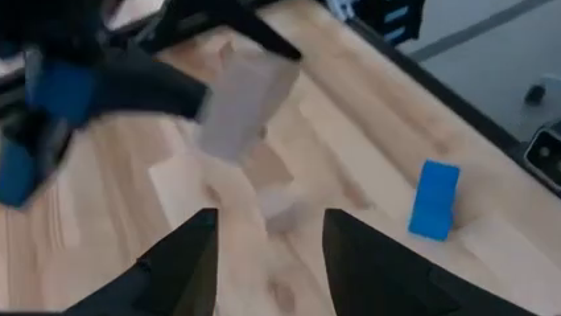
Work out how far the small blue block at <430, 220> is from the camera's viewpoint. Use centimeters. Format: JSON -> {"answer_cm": 35.6}
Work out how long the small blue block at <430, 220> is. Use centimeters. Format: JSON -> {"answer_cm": 6.5}
